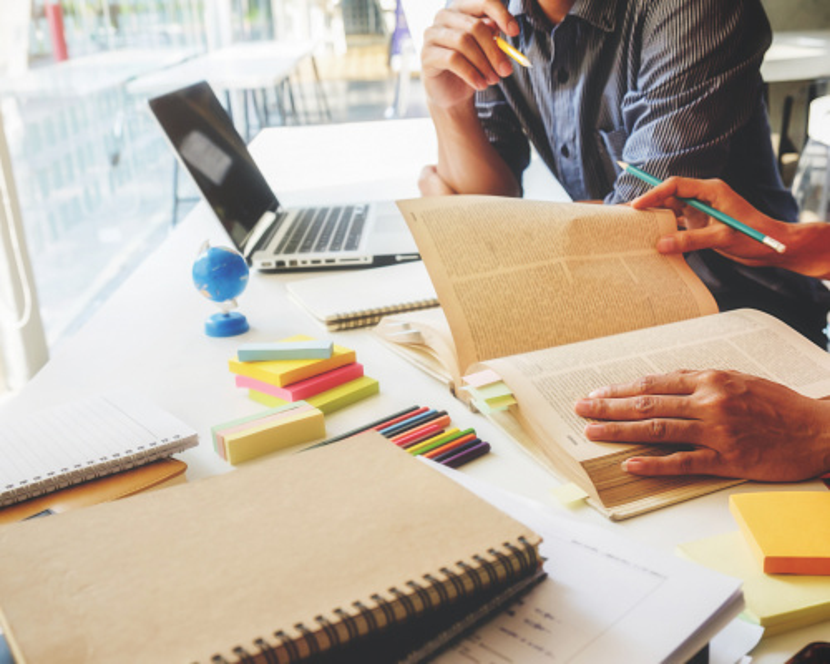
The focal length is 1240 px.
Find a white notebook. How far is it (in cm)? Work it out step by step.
Location: (364, 294)
Edges: (294, 301), (432, 288)
Apparent size = √((432 - 294)² + (301 - 288)²) = 139 px
True size ≈ 12.5 cm
Distance = focal length · true size / apparent size = 1240 · 12.5 / 139 = 111.5 cm
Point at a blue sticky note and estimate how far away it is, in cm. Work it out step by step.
Location: (286, 351)
Edges: (236, 352), (332, 349)
Apparent size = √((332 - 236)² + (352 - 349)²) = 96 px
True size ≈ 7.3 cm
Distance = focal length · true size / apparent size = 1240 · 7.3 / 96 = 94.3 cm
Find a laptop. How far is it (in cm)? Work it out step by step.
Location: (259, 201)
Edges: (150, 105), (405, 261)
Apparent size = √((405 - 150)² + (261 - 105)²) = 299 px
True size ≈ 31.0 cm
Distance = focal length · true size / apparent size = 1240 · 31.0 / 299 = 128.6 cm
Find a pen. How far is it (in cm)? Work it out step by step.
Location: (709, 209)
Edges: (618, 161), (786, 249)
Apparent size = √((786 - 618)² + (249 - 161)²) = 190 px
True size ≈ 15.2 cm
Distance = focal length · true size / apparent size = 1240 · 15.2 / 190 = 99.2 cm
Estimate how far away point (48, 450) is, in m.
0.83
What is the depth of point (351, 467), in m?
0.73
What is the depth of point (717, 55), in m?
1.19
